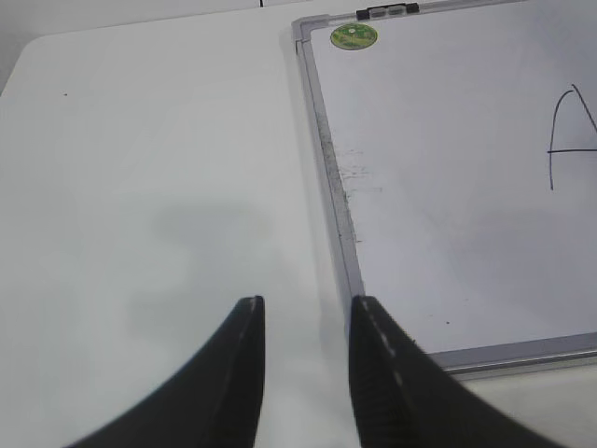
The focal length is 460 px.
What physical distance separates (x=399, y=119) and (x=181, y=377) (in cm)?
40.8

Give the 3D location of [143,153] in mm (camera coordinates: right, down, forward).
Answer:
(-155, -55, 458)

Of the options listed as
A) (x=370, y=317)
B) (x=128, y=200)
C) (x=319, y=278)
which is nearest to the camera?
(x=370, y=317)

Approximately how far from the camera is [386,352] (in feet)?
0.290

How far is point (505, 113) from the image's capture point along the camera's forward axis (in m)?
0.444

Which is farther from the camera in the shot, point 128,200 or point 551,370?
point 128,200

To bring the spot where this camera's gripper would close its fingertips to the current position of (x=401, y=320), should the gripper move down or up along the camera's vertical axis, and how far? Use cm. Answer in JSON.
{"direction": "down", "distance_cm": 4.3}

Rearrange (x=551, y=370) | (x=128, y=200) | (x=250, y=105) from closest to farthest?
1. (x=551, y=370)
2. (x=128, y=200)
3. (x=250, y=105)

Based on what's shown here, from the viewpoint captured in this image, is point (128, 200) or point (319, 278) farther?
point (128, 200)

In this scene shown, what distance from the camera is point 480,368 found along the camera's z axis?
0.299 m

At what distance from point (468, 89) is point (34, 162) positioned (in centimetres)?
44.4

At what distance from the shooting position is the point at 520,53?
19.67 inches

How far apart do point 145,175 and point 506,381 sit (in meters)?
0.344

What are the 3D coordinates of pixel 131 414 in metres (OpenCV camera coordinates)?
(-0.025, 0.031, 0.069)

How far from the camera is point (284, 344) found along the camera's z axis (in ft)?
1.058

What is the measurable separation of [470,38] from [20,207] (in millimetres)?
499

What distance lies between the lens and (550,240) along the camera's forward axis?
0.354 metres

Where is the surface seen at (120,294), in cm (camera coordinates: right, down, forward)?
(-13.8, 6.7, 35.9)

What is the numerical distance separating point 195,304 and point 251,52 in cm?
33.2

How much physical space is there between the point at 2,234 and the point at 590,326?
18.45 inches

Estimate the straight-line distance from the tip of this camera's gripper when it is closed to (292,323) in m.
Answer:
0.218

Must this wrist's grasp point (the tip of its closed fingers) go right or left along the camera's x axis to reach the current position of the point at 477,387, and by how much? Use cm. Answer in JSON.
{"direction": "right", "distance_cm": 11.1}

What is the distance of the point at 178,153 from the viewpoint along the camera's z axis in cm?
45.4

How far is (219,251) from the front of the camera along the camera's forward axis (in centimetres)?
37.7

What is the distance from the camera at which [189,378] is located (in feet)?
0.259

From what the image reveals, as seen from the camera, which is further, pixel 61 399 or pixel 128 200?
pixel 128 200

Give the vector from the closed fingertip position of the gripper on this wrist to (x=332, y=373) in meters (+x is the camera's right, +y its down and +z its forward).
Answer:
(0.020, 0.075, 0.187)
